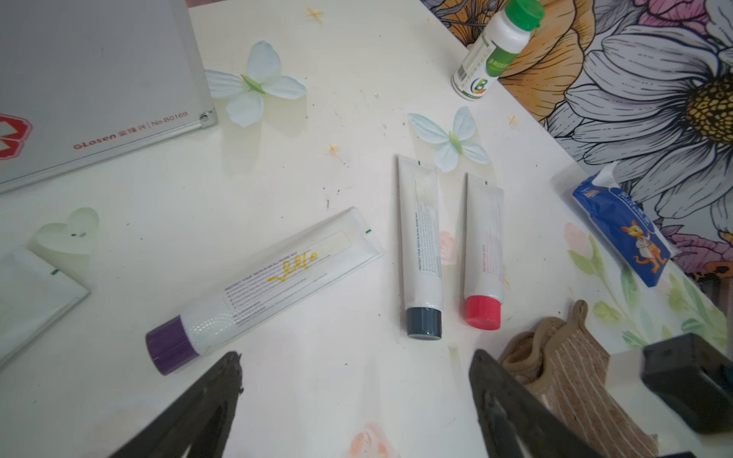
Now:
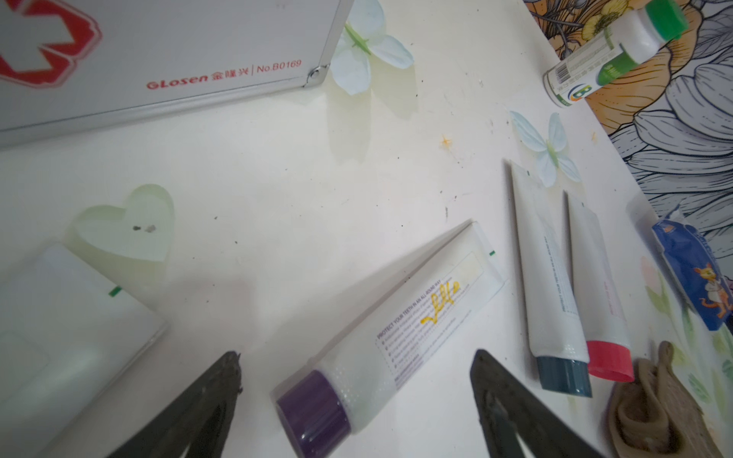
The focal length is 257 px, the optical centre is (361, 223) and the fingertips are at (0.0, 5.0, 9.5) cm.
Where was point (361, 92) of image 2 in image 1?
[253, 123]
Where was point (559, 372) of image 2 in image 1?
[413, 319]
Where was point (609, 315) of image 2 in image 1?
[481, 272]
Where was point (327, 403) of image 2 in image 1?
[176, 335]
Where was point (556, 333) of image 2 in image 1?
[412, 287]
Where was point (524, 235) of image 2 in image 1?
[403, 214]
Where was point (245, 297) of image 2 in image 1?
[145, 273]
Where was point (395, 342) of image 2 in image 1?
[238, 293]
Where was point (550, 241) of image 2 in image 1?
[422, 215]
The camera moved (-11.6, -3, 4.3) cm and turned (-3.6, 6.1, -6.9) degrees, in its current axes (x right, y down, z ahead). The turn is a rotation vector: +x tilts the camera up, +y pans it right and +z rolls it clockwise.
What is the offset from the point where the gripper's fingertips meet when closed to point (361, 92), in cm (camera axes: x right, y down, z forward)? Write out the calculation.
In image 1: (253, 123)
Lens distortion: small
With the camera's turn undone = (253, 123) rotated by (3.6, -6.1, 6.9) degrees = (231, 83)
Shift in x = 231 - 361 = -130 px
Pixels from centre = 231 - 361 = -130 px
Depth = (focal length * move right - pixels from centre * move ahead) / shift = (257 * (-11.6) - (-130) * 4.3) / (-130) = (-2981.2 - (-559)) / (-130) = -2422.2 / (-130) = 18.6 cm
Right of the camera ~ 0.0 cm
Down from the camera ~ -8.8 cm
From the fingertips = (right, down, depth) - fingertips = (0.0, -8.8, 18.6) - (0.0, 5.0, 9.5) = (0.0, -13.8, 9.1) cm
Is that point where the fingertips would close? no
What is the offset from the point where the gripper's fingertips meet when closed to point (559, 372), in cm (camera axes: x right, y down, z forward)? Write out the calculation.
In image 1: (413, 319)
Lens distortion: small
With the camera's turn undone = (413, 319) rotated by (3.6, -6.1, 6.9) degrees = (374, 304)
Shift in x = 374 - 559 = -185 px
Pixels from centre = 374 - 361 = 13 px
Depth = (focal length * move right - pixels from centre * move ahead) / shift = (257 * (-11.6) - 13 * 4.3) / (-185) = (-2981.2 - 55.9) / (-185) = -3037.1 / (-185) = 16.4 cm
Right of the camera ~ 12.7 cm
Down from the camera ~ 8.9 cm
From the fingertips = (right, down, depth) - fingertips = (12.7, 8.9, 16.4) - (0.0, 5.0, 9.5) = (12.7, 3.9, 6.9) cm
Is that point where the fingertips would close? no
